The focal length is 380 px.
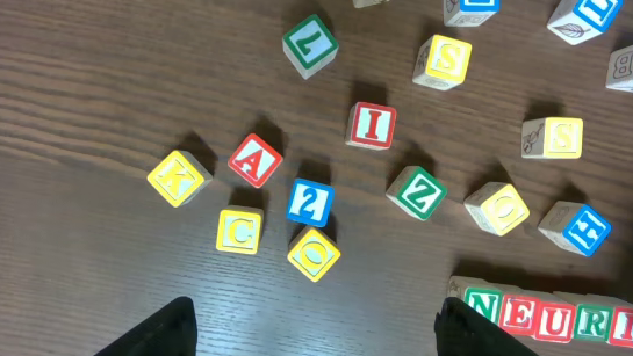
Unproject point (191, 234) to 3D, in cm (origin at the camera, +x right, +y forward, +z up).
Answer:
(-10.0, 29.8, -4.5)

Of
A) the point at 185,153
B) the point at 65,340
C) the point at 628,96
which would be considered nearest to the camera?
the point at 185,153

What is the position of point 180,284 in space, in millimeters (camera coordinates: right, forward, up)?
(-109, 299, -86)

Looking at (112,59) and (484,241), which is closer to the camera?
(112,59)

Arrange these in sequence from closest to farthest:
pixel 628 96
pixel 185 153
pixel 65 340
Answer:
pixel 185 153
pixel 65 340
pixel 628 96

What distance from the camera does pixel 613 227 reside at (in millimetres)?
322

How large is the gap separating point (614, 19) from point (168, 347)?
15.90 inches

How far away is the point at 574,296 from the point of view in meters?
0.309

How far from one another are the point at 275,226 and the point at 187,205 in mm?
72

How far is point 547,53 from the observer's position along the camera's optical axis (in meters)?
0.313

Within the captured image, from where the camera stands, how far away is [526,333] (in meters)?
0.288

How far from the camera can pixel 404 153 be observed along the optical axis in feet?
1.009

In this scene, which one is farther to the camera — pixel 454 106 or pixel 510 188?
pixel 454 106

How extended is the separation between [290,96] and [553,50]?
0.221 m

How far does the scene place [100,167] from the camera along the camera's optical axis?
0.958 feet

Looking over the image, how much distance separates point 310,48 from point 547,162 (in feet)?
0.716

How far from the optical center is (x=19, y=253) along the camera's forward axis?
0.951ft

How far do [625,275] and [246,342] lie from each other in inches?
12.96

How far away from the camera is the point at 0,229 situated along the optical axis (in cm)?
28.8

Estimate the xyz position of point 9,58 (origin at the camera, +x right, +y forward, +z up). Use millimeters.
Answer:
(-234, 285, 91)

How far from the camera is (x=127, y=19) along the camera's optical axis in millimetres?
290

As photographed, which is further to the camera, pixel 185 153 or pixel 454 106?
pixel 454 106

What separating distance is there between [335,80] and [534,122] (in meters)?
0.161
